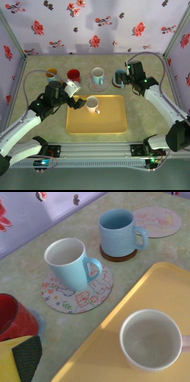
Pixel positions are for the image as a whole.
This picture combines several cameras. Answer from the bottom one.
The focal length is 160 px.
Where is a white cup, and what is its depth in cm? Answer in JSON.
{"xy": [150, 338], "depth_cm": 29.4}
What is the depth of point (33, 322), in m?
0.312
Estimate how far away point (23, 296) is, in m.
0.393
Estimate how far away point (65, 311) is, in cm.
35.7
